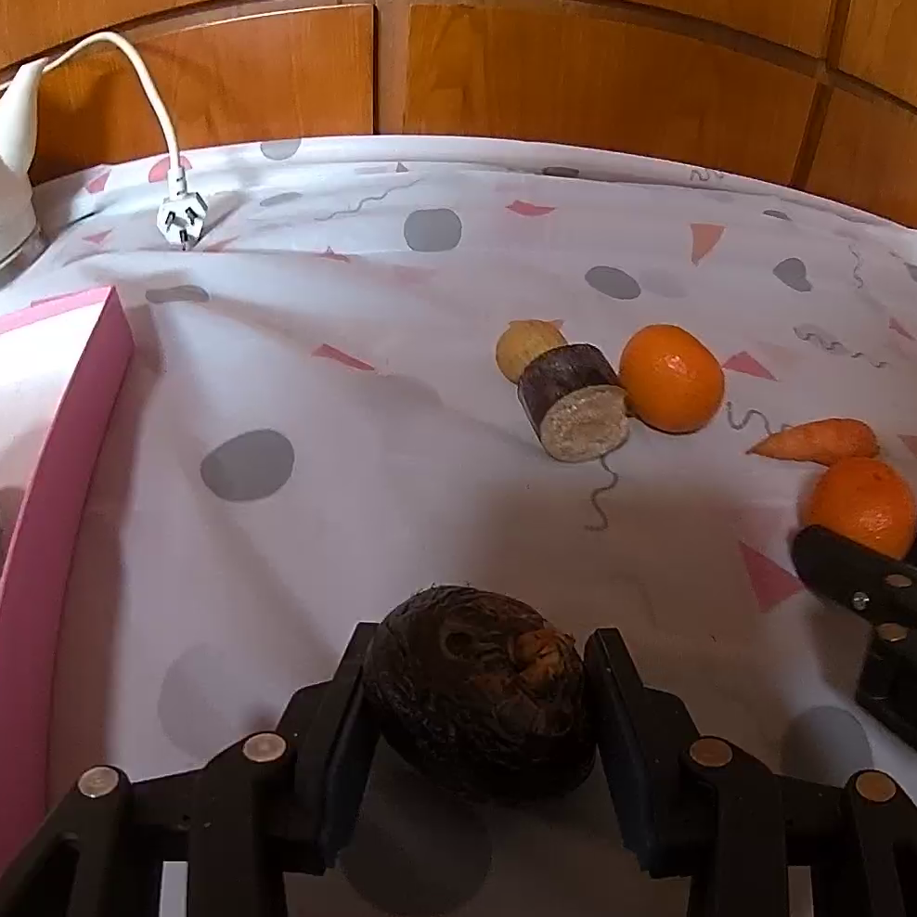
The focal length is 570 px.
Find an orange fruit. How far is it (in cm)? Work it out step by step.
Pixel: (673, 381)
Edge pixels: (629, 339), (710, 420)
Size in the image = √((710 − 629)² + (420 − 339)²) = 115 px
Actual size ≈ 4.0 cm
Distance = focal length × actual size ÷ size in the image = 570 × 4.0 ÷ 115 = 19.8 cm
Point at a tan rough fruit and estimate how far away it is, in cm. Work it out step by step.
Pixel: (528, 338)
Edge pixels: (497, 364), (551, 323)
Size in the image = √((551 − 497)² + (364 − 323)²) = 68 px
Actual size ≈ 2.5 cm
Distance = focal length × actual size ÷ size in the image = 570 × 2.5 ÷ 68 = 21.0 cm
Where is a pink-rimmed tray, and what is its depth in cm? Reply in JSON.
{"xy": [7, 406], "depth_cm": 17.4}
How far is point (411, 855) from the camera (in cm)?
9.5
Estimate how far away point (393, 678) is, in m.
0.092
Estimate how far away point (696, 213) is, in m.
0.370
